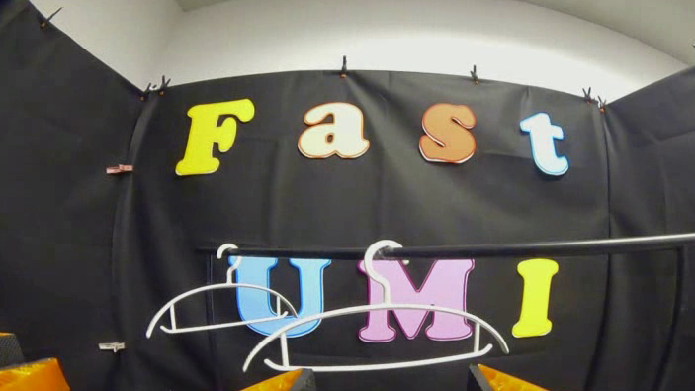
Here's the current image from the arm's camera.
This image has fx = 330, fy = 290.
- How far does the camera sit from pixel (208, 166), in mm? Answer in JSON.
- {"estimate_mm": 977}
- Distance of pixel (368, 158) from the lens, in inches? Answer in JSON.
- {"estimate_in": 39.1}
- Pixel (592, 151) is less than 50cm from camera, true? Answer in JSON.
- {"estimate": false}
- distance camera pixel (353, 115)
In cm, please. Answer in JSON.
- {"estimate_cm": 104.2}
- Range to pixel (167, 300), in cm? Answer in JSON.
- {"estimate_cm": 86.3}
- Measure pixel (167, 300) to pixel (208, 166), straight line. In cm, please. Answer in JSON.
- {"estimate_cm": 50.8}
